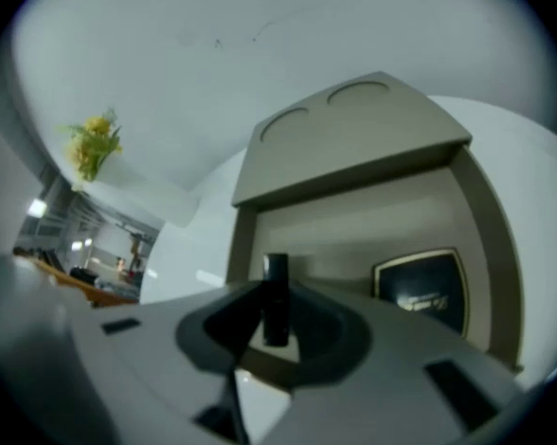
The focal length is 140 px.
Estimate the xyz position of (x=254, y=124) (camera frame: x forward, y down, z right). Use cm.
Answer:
(28.6, -22.8, -5.5)

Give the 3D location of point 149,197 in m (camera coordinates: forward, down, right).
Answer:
(0.247, -0.052, -0.288)

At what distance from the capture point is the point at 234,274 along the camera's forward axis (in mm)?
145

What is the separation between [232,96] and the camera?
0.222 m

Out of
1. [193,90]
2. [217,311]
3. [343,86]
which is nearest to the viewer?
[217,311]

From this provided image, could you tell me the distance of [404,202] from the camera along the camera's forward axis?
98 millimetres

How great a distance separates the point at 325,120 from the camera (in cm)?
12.6

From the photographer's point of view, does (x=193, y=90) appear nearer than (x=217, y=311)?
No

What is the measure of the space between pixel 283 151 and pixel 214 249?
7.29 inches

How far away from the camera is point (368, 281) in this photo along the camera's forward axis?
0.314ft

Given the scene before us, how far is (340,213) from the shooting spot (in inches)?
5.04

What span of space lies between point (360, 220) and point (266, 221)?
0.104 m

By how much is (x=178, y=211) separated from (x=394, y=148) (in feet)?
1.311

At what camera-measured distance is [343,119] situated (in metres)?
0.113

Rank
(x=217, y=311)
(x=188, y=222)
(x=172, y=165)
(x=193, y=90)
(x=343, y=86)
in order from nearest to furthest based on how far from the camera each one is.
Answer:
(x=217, y=311)
(x=343, y=86)
(x=193, y=90)
(x=188, y=222)
(x=172, y=165)

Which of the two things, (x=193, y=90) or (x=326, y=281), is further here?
(x=193, y=90)

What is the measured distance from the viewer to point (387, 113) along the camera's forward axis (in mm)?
88

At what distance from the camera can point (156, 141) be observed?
1.113 feet

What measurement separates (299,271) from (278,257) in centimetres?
2.9

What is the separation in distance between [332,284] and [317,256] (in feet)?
0.090

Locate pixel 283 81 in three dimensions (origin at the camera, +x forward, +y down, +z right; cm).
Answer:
(19.0, -25.4, 1.2)

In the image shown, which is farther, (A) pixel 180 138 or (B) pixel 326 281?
(A) pixel 180 138

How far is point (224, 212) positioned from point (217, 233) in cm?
4.2
